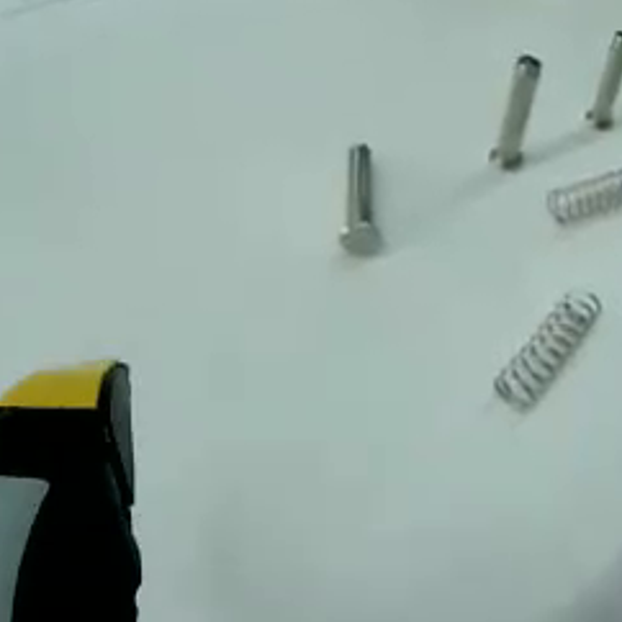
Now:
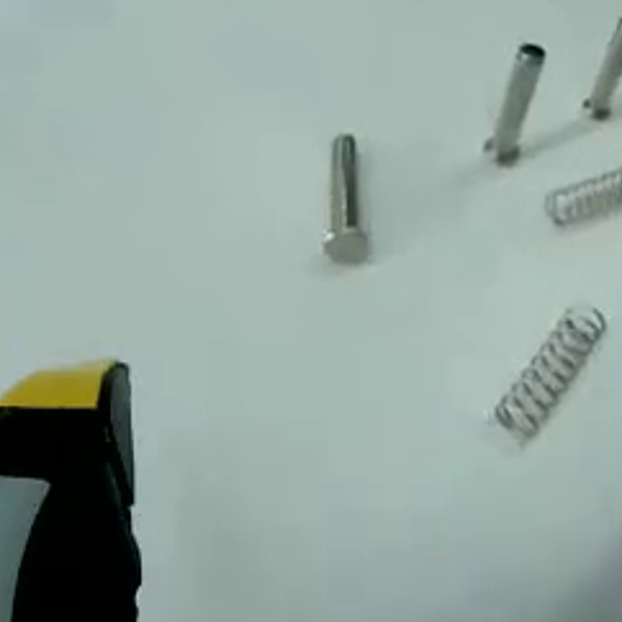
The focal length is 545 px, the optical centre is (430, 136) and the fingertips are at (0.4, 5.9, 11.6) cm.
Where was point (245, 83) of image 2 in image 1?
[266, 102]
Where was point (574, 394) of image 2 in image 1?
[571, 369]
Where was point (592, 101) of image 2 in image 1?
[594, 112]
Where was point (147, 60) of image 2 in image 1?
[174, 84]
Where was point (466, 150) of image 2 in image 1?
[473, 159]
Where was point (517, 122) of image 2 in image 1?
[519, 129]
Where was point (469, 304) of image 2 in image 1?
[472, 292]
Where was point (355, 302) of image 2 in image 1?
[362, 296]
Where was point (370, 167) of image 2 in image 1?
[382, 172]
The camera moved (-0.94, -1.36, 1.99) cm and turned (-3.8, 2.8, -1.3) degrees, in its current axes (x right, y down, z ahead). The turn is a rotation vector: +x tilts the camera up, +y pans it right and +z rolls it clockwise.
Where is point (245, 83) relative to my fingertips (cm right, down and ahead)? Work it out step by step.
In image 1: (266, 102)
Lens distortion: small
Without the rotation = (266, 102) rotated by (3.8, -2.8, 1.3) degrees = (237, 61)
Parallax in y = 61 - 83 = -22 px
Pixels from centre = 61 - 136 = -75 px
Depth = (focal length · move down - pixels from centre · move ahead) / parallax = (545 · (-1.36) - (-75) · 1.99) / (-22) = (-741.2 - (-149.25)) / (-22) = -591.95 / (-22) = 26.9 cm
Right of the camera ≈ -9.6 cm
Down from the camera ≈ -2.7 cm
From the fingertips = (right, down, depth) - fingertips = (-9.6, -2.7, 26.9) - (0.4, 5.9, 11.6) = (-10.0, -8.6, 15.3) cm
Would the fingertips close on that exact spot? no
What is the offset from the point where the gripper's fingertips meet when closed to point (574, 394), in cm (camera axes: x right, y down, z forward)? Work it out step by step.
In image 1: (571, 369)
Lens distortion: noticeable, but triangulation still works here
Without the rotation = (571, 369) rotated by (3.8, -2.8, 1.3) degrees = (535, 328)
Parallax in y = 328 - 394 = -66 px
Pixels from centre = 328 - 136 = 192 px
Depth = (focal length · move down - pixels from centre · move ahead) / parallax = (545 · (-1.36) - 192 · 1.99) / (-66) = (-741.2 - 382.08) / (-66) = -1123.28 / (-66) = 17.0 cm
Right of the camera ≈ 5.0 cm
Down from the camera ≈ 9.0 cm
From the fingertips = (right, down, depth) - fingertips = (5.0, 9.0, 17.0) - (0.4, 5.9, 11.6) = (4.6, 3.1, 5.4) cm
Would the fingertips close on that exact spot? no
